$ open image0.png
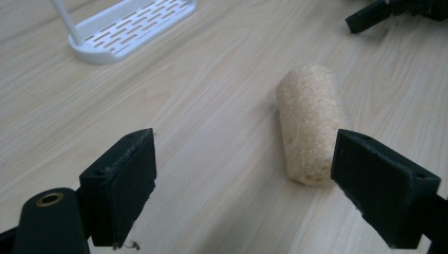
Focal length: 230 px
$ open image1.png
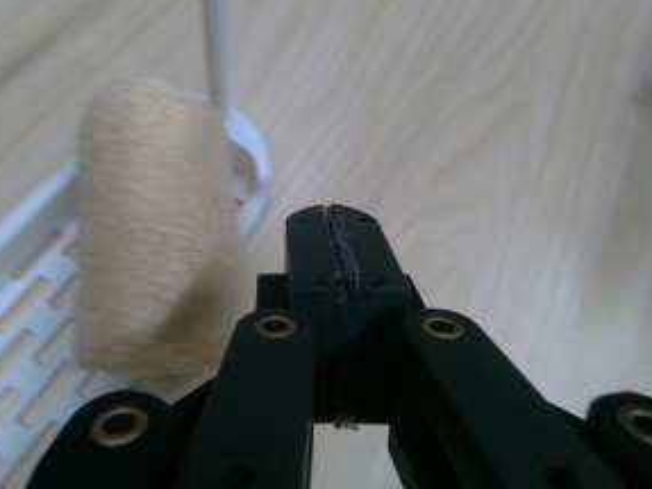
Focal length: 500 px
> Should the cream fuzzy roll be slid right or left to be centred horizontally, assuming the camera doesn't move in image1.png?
right
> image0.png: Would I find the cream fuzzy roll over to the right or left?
right
